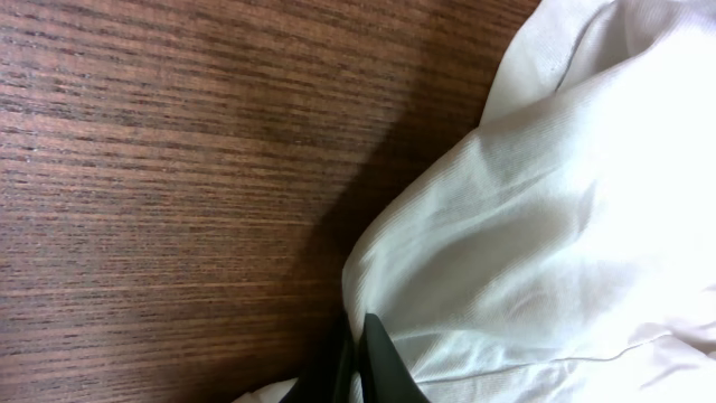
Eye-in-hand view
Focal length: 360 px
Distance of the spot at pixel <63, 75> from the lens, in cm?
=> 6.7
Out of the spot at pixel <68, 263> and the spot at pixel <467, 296>, which is closer in?
=> spot at pixel <68, 263>
In this picture, how far from the camera is the spot at pixel <352, 196>, in cm?
=> 9.4
What's the as-the-crow-flies distance from the spot at pixel <377, 80> to the spot at pixel <467, 296>, in cm?
=> 6.7
Give me the range from the camera to the spot at pixel <181, 350>. (Unit: cm)
=> 8.6
Camera-to-spot at pixel <350, 37> range, in cm?
=> 8.4
What is the distance between the camera and the spot at pixel <377, 80>, in cm?
=> 8.9
